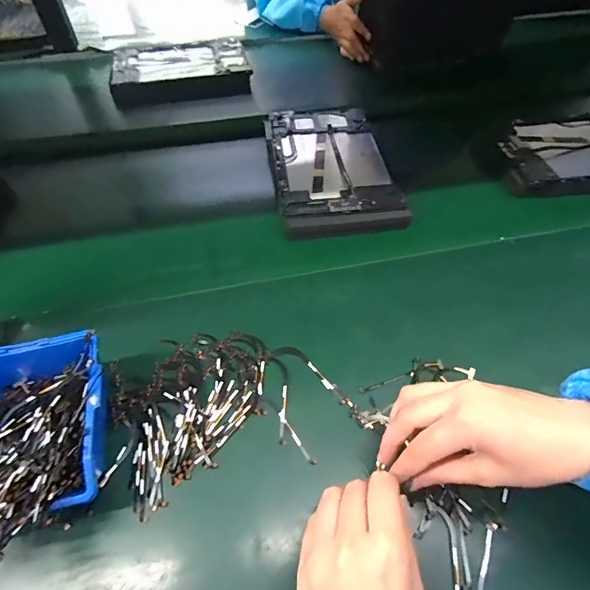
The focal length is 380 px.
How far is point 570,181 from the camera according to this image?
1.674 feet

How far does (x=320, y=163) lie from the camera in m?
0.536

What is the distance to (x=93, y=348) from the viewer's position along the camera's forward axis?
0.304 metres

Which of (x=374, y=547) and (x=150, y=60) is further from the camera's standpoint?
(x=150, y=60)

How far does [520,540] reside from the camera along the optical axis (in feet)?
0.920

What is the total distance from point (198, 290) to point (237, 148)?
0.300 m

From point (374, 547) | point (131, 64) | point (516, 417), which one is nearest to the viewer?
point (374, 547)

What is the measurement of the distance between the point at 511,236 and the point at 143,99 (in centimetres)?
65.2

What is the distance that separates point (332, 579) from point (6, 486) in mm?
213

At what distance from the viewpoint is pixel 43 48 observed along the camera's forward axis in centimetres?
71.9

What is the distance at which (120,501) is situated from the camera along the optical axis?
0.301 meters

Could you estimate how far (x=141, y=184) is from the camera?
0.596m

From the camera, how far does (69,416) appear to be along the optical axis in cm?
28.4

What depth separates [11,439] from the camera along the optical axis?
28.2 centimetres

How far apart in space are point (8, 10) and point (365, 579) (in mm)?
1162

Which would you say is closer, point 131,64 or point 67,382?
point 67,382

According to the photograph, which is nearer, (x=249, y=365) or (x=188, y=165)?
(x=249, y=365)

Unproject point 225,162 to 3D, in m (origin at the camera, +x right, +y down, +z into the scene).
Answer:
(-0.113, -0.215, 0.622)

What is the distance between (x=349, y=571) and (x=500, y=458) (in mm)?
111

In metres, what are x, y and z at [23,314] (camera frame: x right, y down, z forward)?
(-0.283, 0.020, 0.401)

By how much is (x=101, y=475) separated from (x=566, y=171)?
63.9cm

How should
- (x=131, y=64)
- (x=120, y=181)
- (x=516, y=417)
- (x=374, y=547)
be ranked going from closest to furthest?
(x=374, y=547)
(x=516, y=417)
(x=120, y=181)
(x=131, y=64)

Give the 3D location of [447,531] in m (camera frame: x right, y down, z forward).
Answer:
(0.113, 0.175, 0.284)
